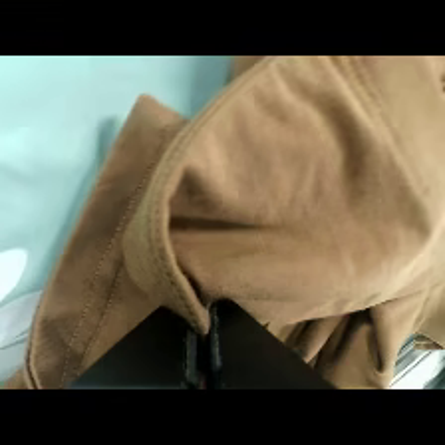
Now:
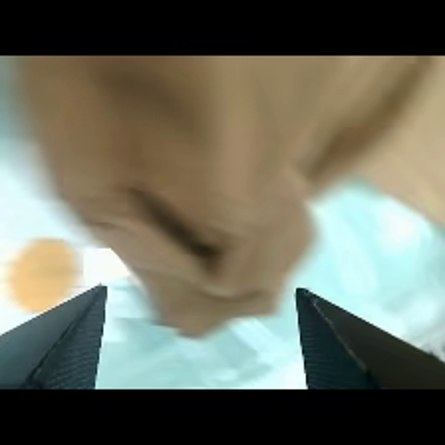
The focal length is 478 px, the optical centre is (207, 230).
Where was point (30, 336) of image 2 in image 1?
on the gripper
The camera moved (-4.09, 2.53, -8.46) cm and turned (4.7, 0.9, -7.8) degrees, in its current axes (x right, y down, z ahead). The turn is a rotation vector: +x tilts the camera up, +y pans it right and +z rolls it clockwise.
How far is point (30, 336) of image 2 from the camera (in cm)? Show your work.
Match in image 1: it moves with the camera, so can't triangulate
Estimated depth ≈ 9.1 cm
